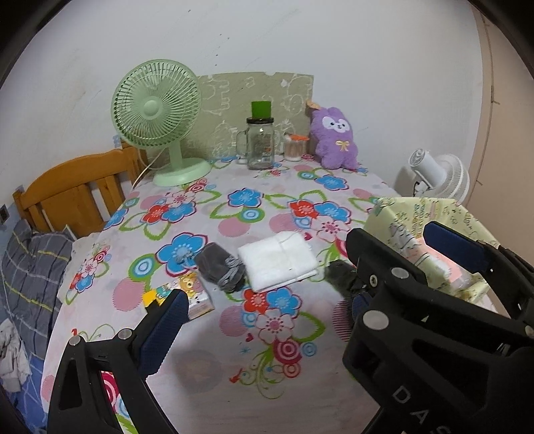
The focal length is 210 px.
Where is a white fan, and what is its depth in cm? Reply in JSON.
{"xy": [441, 177], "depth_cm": 57.0}
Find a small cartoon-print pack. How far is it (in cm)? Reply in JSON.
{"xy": [197, 296], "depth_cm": 20.5}
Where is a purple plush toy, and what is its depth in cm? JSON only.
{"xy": [335, 139], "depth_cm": 52.7}
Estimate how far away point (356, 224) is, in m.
0.35
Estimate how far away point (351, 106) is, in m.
0.58
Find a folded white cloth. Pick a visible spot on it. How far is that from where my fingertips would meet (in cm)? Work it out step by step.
Where the fingertips would meet: pixel (268, 286), depth ≈ 13.1 cm
Folded white cloth: pixel (279, 260), depth ≈ 25.0 cm
Forward = object depth − fingertip depth = 25.0 − 13.1 = 11.9 cm
Right of the fingertips ≈ 1.3 cm
Down from the fingertips ≈ -0.1 cm
Total distance = √(forward² + right² + down²) = √(11.9² + 1.3² + (-0.1)²) = 12.0 cm
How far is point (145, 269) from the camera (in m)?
0.26
